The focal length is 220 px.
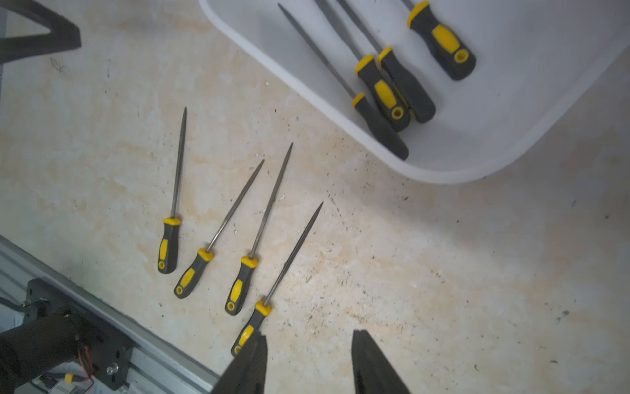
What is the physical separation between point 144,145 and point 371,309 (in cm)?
30.3

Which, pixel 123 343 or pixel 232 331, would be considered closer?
pixel 232 331

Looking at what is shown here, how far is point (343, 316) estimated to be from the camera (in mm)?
208

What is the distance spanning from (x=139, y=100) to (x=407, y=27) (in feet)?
0.957

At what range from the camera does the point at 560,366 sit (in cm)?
16.5

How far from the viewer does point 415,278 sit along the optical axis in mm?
189

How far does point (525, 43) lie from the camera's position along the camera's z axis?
152mm

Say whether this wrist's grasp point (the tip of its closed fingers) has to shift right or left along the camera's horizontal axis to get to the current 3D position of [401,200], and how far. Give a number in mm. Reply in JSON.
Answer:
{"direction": "right", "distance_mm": 76}

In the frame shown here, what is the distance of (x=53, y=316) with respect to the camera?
0.937 feet

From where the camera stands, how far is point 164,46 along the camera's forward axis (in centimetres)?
24.5

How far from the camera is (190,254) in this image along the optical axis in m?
0.253

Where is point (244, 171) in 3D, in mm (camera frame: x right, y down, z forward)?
(-68, -32, 228)

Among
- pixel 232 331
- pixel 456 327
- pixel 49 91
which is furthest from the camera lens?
pixel 49 91

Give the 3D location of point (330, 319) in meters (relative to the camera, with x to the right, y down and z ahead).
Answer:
(0.019, 0.102, 0.212)

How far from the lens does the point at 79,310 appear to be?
0.297m

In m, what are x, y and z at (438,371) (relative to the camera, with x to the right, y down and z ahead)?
(0.109, 0.132, 0.188)

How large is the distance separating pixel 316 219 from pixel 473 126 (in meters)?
0.141

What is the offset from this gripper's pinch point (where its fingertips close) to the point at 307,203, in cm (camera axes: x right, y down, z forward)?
(-0.4, -5.2, 11.6)

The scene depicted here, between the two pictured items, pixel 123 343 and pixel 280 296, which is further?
pixel 123 343

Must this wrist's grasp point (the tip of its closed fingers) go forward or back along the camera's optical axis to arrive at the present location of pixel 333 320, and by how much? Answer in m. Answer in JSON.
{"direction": "forward", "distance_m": 0.116}

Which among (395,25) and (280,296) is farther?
(280,296)

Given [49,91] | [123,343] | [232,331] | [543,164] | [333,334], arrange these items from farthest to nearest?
[49,91] > [123,343] > [232,331] > [333,334] > [543,164]

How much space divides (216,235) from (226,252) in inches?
0.79

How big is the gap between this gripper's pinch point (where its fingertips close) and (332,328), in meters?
0.132

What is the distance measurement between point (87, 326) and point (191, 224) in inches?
8.16

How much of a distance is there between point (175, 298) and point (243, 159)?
178mm

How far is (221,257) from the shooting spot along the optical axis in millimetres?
242
